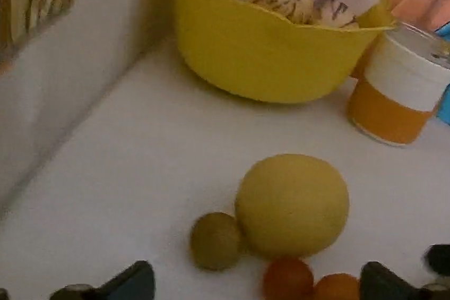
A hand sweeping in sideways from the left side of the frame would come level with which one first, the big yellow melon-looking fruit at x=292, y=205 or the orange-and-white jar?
the big yellow melon-looking fruit
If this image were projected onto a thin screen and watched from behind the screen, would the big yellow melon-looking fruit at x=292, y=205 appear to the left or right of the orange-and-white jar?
right
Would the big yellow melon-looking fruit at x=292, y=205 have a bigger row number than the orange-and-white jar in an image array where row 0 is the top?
yes
